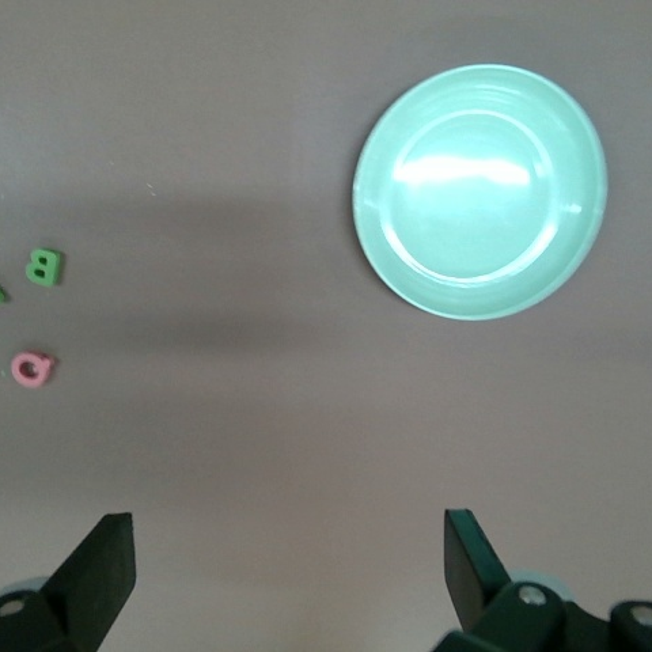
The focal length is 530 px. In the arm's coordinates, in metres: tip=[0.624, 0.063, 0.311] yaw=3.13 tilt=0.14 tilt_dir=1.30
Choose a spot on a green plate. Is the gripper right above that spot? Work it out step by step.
Green plate: at (480, 192)
Spot straight below the gripper: (320, 307)
Gap right in the image ~ 0.133 m
Gap up in the image ~ 0.099 m
Image right, in the arm's axes = (cos(yaw), sin(yaw)) = (cos(3.13), sin(3.13)) = (-1.000, 0.012)
Image up, in the arm's axes = (-sin(yaw), cos(yaw)) = (-0.012, -1.000)
Move = gap right * image right + gap up * image up = 0.133 * (-1.000, 0.012) + 0.099 * (-0.012, -1.000) = (-0.134, -0.097) m
New position = tip + move = (0.624, 0.063) + (-0.134, -0.097) = (0.490, -0.034) m
Distance to move = sqrt((-0.134)**2 + (-0.097)**2) = 0.165 m
Lined up (within 0.02 m)? 0.165 >= 0.02, so no
